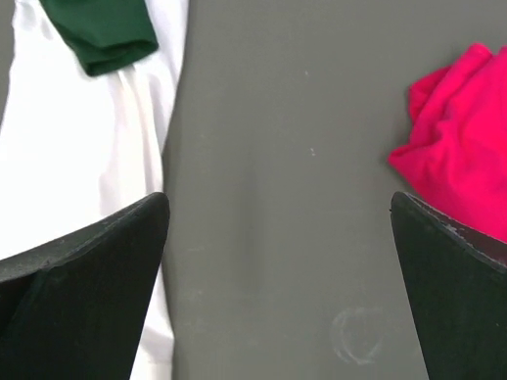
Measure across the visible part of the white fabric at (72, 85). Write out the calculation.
Physical size ≈ 16.5 cm
Opposite edges: (9, 75), (173, 103)
Apparent size = √((173 − 9)² + (103 − 75)²) = 166 px
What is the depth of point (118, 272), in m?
0.10
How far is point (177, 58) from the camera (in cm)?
38.8
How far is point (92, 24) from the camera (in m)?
0.35
